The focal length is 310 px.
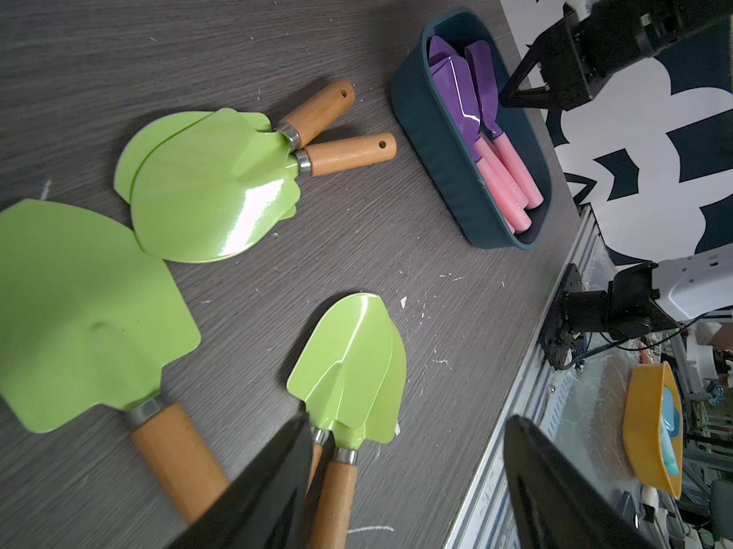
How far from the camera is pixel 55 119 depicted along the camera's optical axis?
0.577 ft

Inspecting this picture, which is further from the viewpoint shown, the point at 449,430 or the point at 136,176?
the point at 449,430

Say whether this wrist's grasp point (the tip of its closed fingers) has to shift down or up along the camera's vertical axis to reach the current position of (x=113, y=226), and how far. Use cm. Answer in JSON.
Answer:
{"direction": "up", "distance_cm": 7.2}

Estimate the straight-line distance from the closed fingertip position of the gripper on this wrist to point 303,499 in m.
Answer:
0.039

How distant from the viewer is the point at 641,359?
70.9 cm

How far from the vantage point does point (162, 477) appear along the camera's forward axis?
0.550 feet

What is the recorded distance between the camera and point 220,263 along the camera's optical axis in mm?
210

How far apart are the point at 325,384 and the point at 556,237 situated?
1.597 ft

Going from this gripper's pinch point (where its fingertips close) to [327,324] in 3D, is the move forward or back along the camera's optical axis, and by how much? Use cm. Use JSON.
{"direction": "forward", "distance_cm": 14.3}

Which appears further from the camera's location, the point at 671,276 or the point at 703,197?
the point at 703,197

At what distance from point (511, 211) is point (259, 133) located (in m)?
0.275

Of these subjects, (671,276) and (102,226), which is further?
(671,276)

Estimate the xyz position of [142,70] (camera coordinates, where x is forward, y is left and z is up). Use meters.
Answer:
(0.198, 0.133, 0.115)

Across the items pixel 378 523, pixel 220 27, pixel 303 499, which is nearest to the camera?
pixel 303 499

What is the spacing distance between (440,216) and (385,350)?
0.524ft

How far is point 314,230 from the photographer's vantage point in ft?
0.822

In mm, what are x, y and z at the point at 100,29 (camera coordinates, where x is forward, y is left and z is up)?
(189, 149, 131)

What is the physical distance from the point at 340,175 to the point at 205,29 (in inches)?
5.02

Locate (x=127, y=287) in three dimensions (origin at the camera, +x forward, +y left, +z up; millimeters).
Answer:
(181, 126, -6)

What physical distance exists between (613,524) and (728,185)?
75.9 centimetres

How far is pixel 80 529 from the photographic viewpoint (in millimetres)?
165

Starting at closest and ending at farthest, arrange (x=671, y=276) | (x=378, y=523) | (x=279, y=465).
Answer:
(x=279, y=465), (x=378, y=523), (x=671, y=276)

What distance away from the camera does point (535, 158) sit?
38.2 centimetres

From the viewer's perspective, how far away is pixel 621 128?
1.748 ft

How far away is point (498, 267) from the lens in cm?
39.6

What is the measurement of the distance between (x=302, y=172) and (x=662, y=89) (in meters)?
0.654

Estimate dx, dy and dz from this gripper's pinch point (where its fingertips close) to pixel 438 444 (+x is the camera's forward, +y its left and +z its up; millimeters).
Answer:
(202, -60, -108)
